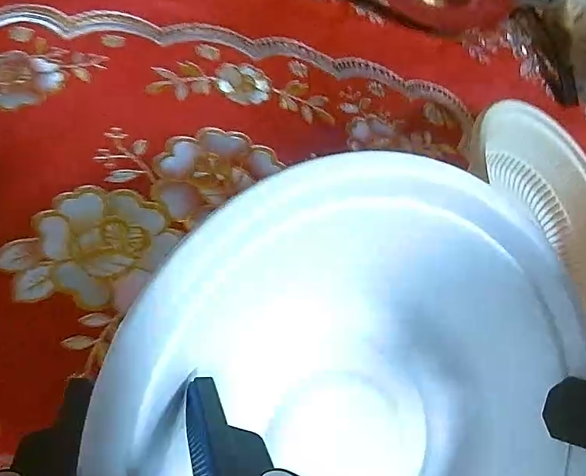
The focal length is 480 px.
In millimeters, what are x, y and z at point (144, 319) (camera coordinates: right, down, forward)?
(-28, 16, 88)

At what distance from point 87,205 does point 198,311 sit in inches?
4.53

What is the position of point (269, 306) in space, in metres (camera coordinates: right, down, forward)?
(-0.006, 0.017, 0.120)

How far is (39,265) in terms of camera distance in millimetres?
168

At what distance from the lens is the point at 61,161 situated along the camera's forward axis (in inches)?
7.43

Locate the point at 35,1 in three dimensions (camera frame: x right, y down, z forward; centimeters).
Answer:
(-13.5, -14.0, 21.9)

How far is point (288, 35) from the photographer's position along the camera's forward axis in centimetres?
27.2

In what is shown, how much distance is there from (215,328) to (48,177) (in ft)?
0.41

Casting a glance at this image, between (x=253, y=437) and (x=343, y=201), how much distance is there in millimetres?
57

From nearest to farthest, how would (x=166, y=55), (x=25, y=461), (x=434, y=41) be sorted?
(x=25, y=461), (x=166, y=55), (x=434, y=41)

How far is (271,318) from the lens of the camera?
12.2 centimetres

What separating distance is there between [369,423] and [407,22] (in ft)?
0.95

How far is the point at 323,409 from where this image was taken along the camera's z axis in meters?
0.14

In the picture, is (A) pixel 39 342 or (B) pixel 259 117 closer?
(A) pixel 39 342

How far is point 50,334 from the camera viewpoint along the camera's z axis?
161 millimetres

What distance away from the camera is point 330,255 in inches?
4.88

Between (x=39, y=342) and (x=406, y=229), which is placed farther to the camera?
(x=39, y=342)

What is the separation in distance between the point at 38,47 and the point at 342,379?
21.2 cm

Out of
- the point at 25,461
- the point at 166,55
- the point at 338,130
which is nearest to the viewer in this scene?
the point at 25,461

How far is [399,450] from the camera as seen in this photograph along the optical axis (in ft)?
0.48

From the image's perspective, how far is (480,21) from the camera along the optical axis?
306mm

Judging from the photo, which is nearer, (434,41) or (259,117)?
(259,117)

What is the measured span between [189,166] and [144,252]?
47 mm
